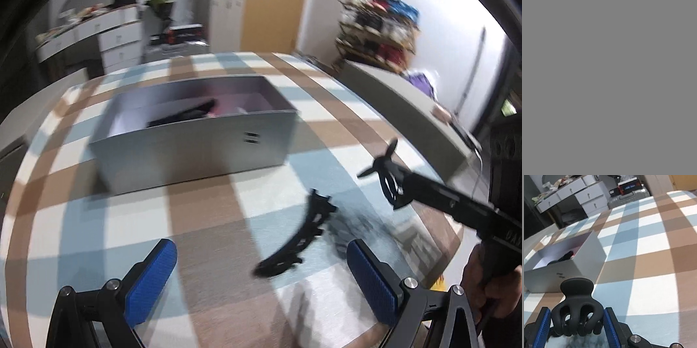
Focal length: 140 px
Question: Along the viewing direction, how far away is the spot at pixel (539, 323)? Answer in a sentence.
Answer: The range from the camera to the spot at pixel (539, 323) is 3.2 in.

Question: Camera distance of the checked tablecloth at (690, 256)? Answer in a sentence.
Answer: From the lens, the checked tablecloth at (690, 256) is about 7.9 in away.

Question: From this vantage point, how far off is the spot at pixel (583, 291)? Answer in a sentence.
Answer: From the lens, the spot at pixel (583, 291) is about 5.0 in away.

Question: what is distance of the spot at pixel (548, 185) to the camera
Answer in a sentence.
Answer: From the viewpoint of this photo, the spot at pixel (548, 185) is 65.7 in away.

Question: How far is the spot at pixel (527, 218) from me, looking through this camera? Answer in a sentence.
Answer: The spot at pixel (527, 218) is at a depth of 72.8 in.

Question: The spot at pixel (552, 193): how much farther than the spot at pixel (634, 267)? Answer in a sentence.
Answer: Depth-wise, the spot at pixel (552, 193) exceeds the spot at pixel (634, 267) by 56.0 in.

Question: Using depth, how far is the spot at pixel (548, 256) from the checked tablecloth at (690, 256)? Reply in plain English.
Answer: Straight-line distance, the spot at pixel (548, 256) to the checked tablecloth at (690, 256): 12.6 in.

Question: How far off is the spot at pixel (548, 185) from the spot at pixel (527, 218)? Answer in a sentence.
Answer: The Euclidean distance from the spot at pixel (527, 218) to the spot at pixel (548, 185) measures 24.0 in.

